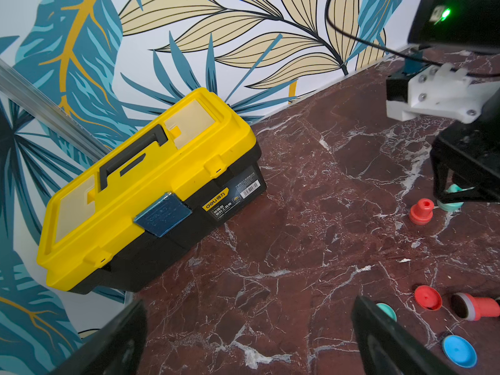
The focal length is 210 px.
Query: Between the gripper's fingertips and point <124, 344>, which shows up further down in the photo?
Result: point <124, 344>
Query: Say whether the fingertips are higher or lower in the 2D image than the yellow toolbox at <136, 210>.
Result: lower
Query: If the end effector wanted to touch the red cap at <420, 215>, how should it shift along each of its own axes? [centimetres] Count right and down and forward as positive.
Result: [24.1, 8.1, 18.6]
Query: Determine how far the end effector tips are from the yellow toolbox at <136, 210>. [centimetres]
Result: 26.0
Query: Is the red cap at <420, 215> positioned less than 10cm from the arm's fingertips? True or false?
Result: false
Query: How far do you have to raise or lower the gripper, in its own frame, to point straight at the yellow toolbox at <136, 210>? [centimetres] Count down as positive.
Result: 7.5
